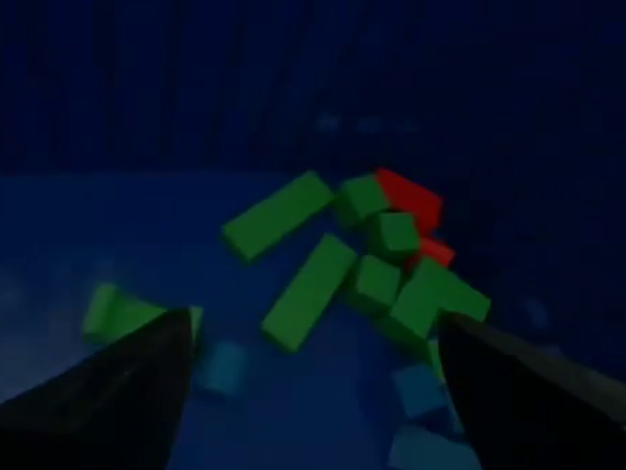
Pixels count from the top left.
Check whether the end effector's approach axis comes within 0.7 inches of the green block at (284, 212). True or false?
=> False.
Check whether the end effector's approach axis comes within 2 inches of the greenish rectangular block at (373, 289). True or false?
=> False.
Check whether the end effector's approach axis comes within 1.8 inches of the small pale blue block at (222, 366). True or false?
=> False.
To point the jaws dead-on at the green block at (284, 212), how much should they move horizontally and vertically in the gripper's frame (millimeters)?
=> The alignment correction needed for the green block at (284, 212) in the end effector's frame is 2 millimeters to the left and 30 millimeters down.
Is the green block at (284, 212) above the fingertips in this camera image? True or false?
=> True.
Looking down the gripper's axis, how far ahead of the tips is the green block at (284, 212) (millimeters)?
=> Approx. 209 millimeters.
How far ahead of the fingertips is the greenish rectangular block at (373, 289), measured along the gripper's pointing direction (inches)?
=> Close to 6.9 inches.
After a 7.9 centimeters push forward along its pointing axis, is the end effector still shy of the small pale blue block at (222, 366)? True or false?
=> True.
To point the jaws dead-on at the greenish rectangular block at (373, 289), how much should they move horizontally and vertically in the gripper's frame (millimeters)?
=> Move the gripper 56 millimeters to the right and 73 millimeters down.
